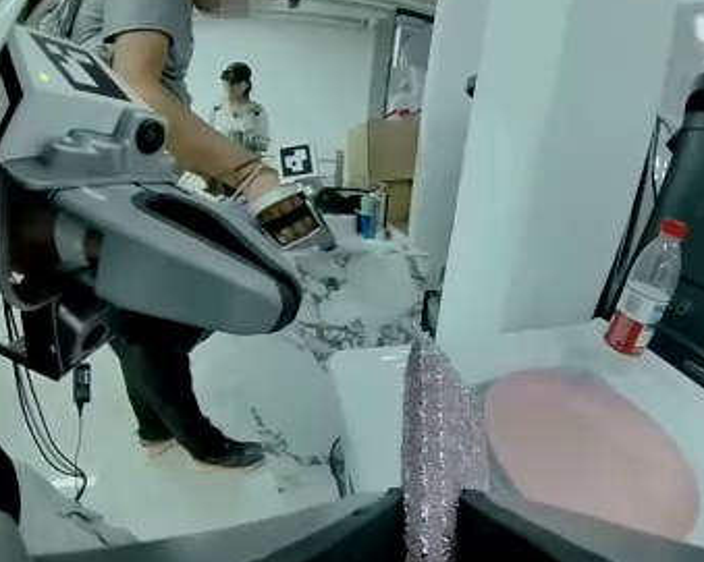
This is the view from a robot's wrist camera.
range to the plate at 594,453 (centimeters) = 23.0
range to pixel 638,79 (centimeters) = 32.7
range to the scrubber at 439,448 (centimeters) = 9.2
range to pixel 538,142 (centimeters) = 36.3
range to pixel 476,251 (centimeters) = 52.6
